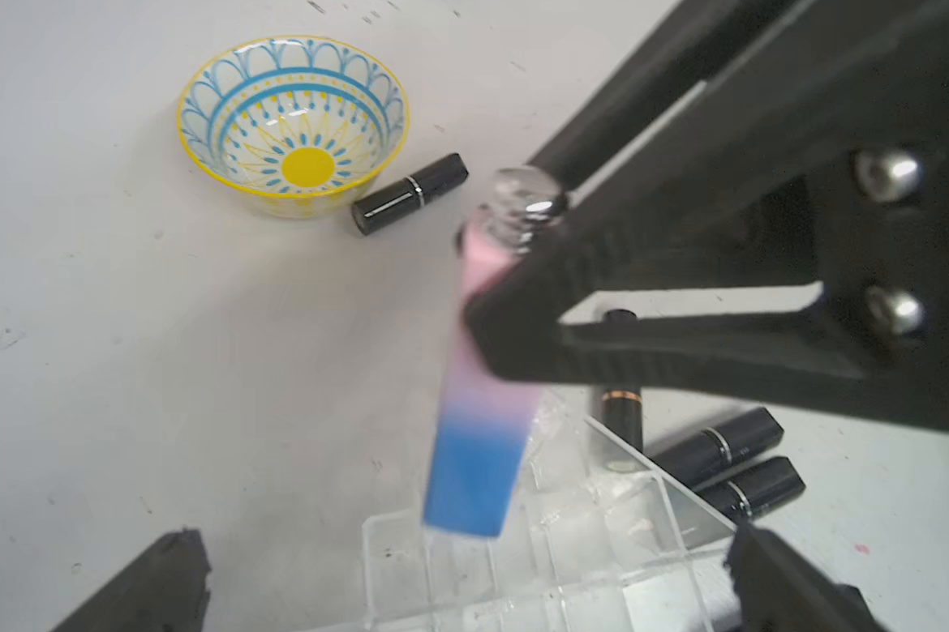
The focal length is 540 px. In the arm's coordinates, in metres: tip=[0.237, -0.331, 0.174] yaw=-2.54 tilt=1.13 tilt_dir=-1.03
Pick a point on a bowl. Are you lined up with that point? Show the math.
Bowl: pixel (248, 93)
Spot straight below the gripper: (396, 626)
Offset right in the picture ≈ -0.101 m
Offset up in the picture ≈ 0.244 m
Picture right, in the arm's axes = (cos(yaw), sin(yaw)) = (cos(-2.54), sin(-2.54)) = (-0.824, -0.566)
Picture up, in the arm's axes = (-sin(yaw), cos(yaw)) = (0.566, -0.824)
Move = offset right * picture right + offset up * picture up = -0.101 * (-0.824, -0.566) + 0.244 * (0.566, -0.824) = (0.221, -0.144) m
Goal = tip + move = (0.237, -0.331) + (0.221, -0.144) = (0.458, -0.475) m
Length of the move = sqrt(0.221^2 + (-0.144)^2) = 0.264 m
Lined up (within 0.02 m)? 0.264 >= 0.02, so no
